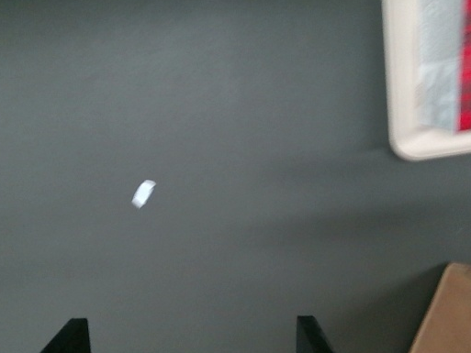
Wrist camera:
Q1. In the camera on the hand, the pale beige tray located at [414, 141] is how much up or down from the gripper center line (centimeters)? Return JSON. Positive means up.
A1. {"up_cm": 8.5}

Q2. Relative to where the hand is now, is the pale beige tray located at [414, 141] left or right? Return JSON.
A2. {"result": "right"}

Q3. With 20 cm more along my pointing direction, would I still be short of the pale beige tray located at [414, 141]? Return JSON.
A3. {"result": true}

